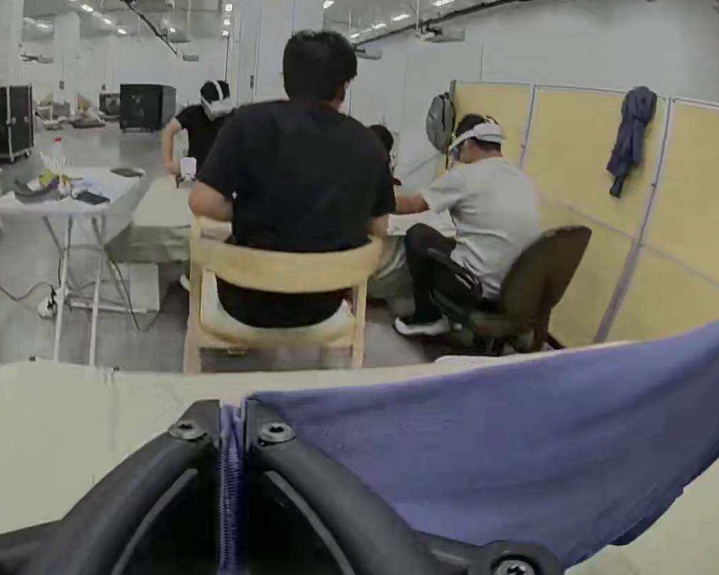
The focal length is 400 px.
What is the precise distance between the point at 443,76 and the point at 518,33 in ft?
18.316

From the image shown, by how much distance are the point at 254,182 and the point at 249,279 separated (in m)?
0.231

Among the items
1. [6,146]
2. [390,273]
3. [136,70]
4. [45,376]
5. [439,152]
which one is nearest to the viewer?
[45,376]

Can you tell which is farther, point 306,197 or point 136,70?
point 136,70

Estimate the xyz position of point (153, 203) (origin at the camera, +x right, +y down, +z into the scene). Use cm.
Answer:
(-103.2, -41.9, 177.5)

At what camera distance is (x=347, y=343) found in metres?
1.235

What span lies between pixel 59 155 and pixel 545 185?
8.260 ft

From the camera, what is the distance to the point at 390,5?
6.897m

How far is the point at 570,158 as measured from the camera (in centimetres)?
201.5

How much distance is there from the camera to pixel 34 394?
1.892 ft

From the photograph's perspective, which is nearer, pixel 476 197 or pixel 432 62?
pixel 476 197

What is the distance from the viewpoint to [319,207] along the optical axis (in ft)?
3.109

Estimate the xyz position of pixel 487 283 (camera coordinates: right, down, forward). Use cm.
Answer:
(47.4, -0.5, 144.1)

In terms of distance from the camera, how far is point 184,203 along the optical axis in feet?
6.081

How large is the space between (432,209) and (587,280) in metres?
1.040

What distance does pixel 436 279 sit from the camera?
1.611 metres

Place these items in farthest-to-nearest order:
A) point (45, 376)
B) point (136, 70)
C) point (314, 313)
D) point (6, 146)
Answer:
1. point (136, 70)
2. point (6, 146)
3. point (314, 313)
4. point (45, 376)

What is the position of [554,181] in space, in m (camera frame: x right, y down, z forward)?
(1.169, -0.558, 2.148)

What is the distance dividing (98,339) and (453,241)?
156.8cm

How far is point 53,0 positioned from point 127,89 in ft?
7.890

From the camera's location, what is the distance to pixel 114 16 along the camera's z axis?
5.114 metres

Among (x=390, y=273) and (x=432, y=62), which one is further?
(x=432, y=62)

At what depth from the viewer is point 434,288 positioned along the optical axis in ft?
5.352
